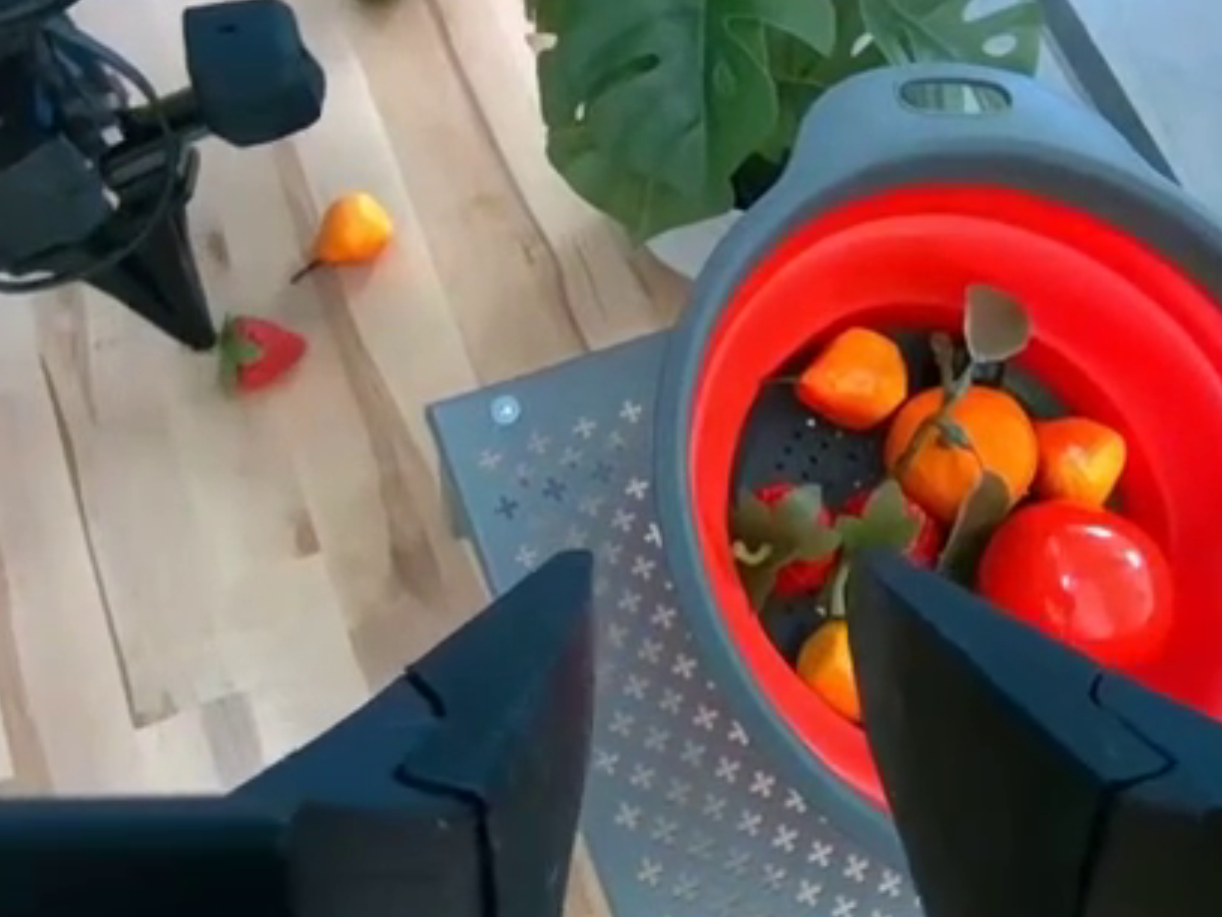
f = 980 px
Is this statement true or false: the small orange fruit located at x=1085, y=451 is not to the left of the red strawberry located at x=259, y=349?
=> true
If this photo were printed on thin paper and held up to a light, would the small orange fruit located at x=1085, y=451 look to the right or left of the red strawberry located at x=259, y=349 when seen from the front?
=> right
